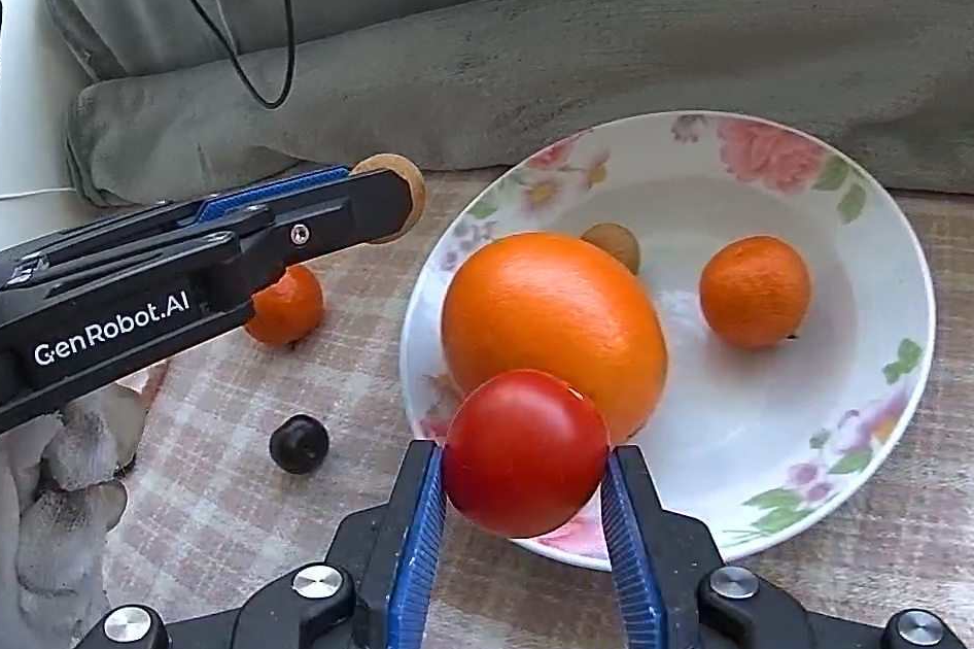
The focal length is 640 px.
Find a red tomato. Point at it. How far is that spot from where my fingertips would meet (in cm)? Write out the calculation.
Where the fingertips would meet: pixel (522, 476), depth: about 12.9 cm
Red tomato: pixel (526, 452), depth: about 10.8 cm
Ahead = object depth - fingertip depth = 10.8 - 12.9 = -2.1 cm
Right of the fingertips: about 0.1 cm
Down from the fingertips: about -1.0 cm
Straight-line distance = sqrt(ahead^2 + right^2 + down^2) = sqrt((-2.1)^2 + 0.1^2 + (-1.0)^2) = 2.3 cm
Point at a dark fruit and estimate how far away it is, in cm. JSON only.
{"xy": [300, 442], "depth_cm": 23.2}
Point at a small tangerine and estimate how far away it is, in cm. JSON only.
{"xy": [756, 291], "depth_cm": 18.6}
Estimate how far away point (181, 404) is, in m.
0.29
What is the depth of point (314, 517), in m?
0.23
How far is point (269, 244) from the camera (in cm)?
13.8
